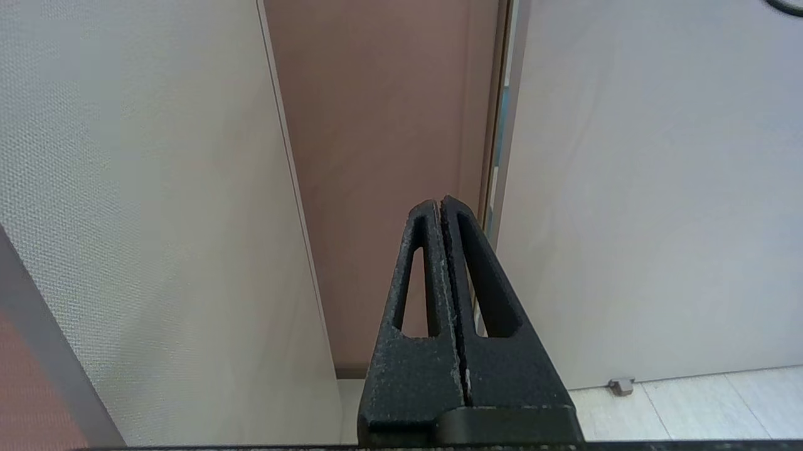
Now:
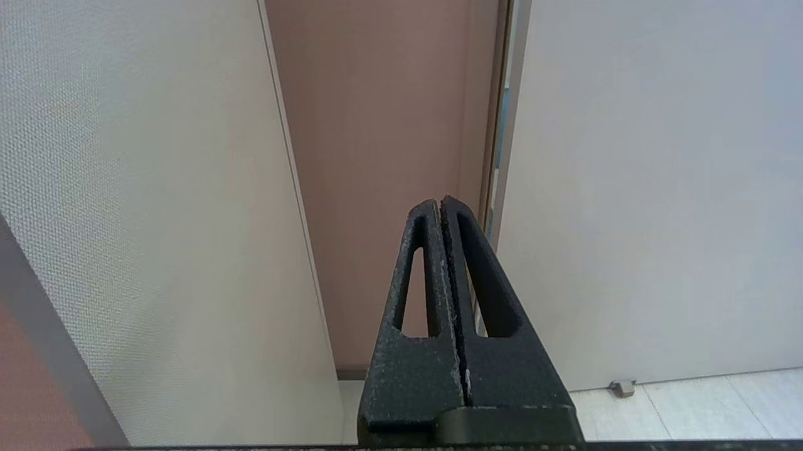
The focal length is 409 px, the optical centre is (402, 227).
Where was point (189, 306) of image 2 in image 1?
[187, 306]
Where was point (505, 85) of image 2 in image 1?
[505, 83]
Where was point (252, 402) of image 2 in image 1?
[251, 402]
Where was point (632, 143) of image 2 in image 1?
[632, 141]
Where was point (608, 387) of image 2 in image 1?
[607, 385]
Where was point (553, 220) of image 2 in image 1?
[553, 219]
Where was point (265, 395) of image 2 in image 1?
[264, 395]
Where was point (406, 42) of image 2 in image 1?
[405, 40]
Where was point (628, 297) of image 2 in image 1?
[628, 296]
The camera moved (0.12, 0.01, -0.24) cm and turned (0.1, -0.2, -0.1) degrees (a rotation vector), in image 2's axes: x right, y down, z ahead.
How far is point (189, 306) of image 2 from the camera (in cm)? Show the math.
In image 1: (187, 306)
Lens distortion: small
Corrected for the turn = (187, 306) rotated by (-0.1, 0.2, 0.1) degrees = (189, 306)
Shift in x = 189 − 189 = 0 px, too small to triangulate
Depth ≈ 27.2 cm
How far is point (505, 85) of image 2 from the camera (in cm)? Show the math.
In image 1: (505, 83)
Lens distortion: small
Corrected for the turn = (505, 83) rotated by (-0.1, 0.2, 0.1) degrees = (507, 84)
Shift in x = 507 − 505 = 2 px, too small to triangulate
Depth ≈ 51.5 cm
